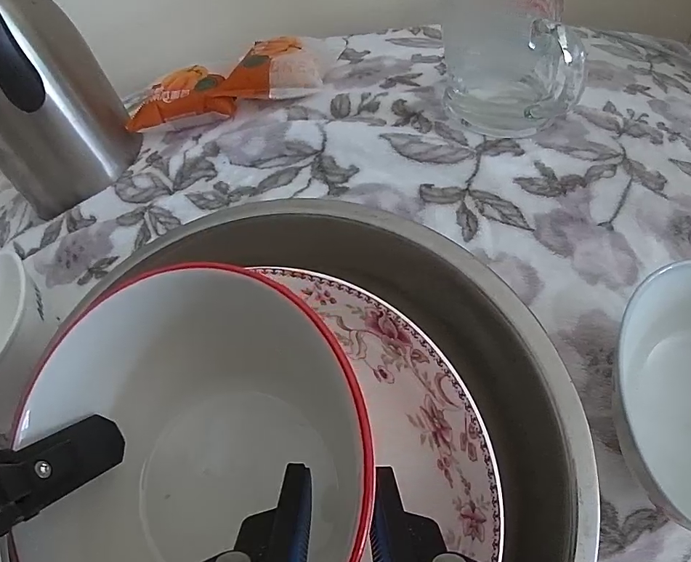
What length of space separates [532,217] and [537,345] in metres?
0.139

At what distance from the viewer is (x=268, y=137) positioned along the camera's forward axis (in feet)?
1.027

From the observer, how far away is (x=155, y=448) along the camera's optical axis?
147 millimetres

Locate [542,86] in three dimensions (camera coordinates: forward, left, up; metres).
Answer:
(0.251, -0.126, 0.131)

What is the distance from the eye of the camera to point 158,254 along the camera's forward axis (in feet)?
0.607

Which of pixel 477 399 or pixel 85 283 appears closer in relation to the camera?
pixel 477 399

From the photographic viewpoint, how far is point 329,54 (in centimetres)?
37.1

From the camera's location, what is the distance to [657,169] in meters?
0.250

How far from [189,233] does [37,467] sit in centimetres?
11.6

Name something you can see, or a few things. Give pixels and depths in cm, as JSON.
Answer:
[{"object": "big metal pan", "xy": [505, 314], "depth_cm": 13.2}, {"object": "desk", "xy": [650, 227], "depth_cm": 22.3}, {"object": "flower plate", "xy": [425, 401], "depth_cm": 13.7}]

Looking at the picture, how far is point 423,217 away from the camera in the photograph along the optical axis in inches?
10.00

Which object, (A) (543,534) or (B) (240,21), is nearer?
(A) (543,534)

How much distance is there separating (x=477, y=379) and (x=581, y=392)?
0.081m

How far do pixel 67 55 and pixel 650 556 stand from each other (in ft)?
1.596

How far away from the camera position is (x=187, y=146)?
13.84 inches

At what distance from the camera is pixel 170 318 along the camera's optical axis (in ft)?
0.436

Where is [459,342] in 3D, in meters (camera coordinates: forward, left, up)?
(0.140, -0.037, -0.019)

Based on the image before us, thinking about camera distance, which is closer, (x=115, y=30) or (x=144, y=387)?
(x=144, y=387)
